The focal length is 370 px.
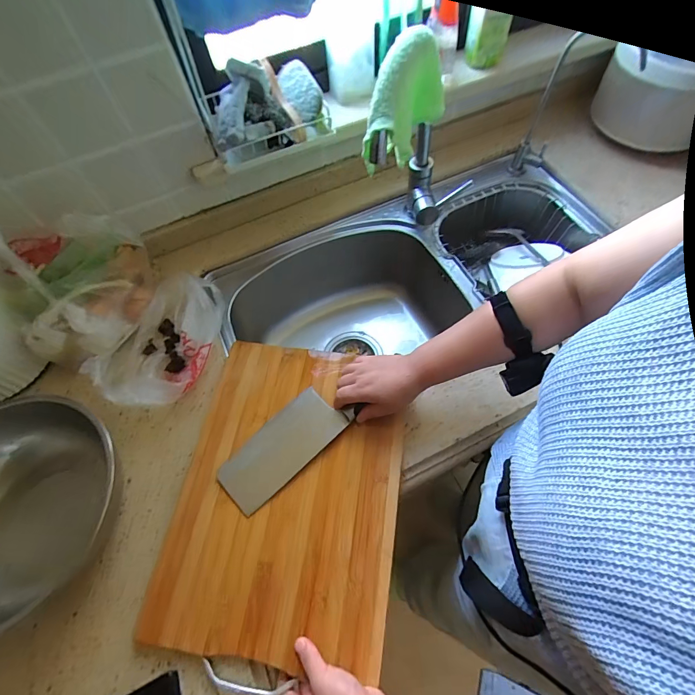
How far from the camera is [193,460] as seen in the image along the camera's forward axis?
54.2cm

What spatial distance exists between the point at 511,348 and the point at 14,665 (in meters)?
0.696

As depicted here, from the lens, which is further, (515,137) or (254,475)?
(515,137)

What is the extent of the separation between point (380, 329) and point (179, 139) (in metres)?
0.546

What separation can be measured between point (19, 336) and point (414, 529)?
3.173ft

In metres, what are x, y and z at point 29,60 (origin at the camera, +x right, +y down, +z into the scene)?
(-0.393, -0.354, 0.461)

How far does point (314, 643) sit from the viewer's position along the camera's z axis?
1.363 feet

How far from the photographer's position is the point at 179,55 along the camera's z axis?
55.5 centimetres

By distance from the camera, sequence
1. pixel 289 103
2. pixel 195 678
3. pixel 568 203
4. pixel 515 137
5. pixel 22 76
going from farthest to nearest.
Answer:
pixel 515 137, pixel 568 203, pixel 289 103, pixel 22 76, pixel 195 678

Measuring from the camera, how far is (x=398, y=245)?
78.1cm

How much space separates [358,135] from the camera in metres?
0.705

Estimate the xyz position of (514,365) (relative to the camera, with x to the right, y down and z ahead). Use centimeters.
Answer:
(20.4, 2.2, 45.7)

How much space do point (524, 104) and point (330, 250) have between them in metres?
0.542

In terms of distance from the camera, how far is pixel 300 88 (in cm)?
62.9

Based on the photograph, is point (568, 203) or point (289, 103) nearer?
point (289, 103)

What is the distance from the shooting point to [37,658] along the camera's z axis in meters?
0.442

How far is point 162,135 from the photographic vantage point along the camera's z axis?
1.920 feet

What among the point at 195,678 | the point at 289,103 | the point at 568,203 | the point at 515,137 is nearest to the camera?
the point at 195,678

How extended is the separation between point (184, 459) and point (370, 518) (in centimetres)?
28.3

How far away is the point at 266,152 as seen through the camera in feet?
2.075

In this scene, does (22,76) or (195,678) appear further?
(22,76)

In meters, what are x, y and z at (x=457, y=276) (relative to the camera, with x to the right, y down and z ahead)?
(0.207, -0.133, 0.701)

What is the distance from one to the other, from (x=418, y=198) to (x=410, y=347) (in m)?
0.328
